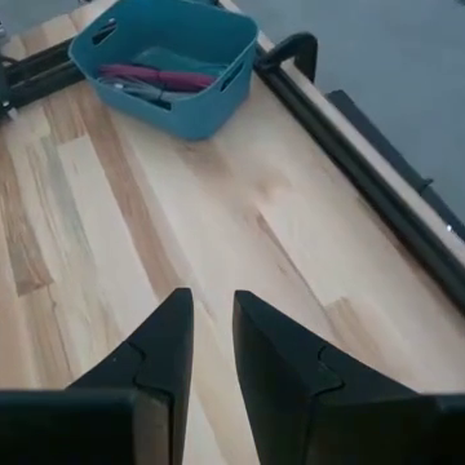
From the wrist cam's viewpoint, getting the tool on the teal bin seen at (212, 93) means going up.
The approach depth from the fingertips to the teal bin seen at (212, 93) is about thirty-six centimetres.
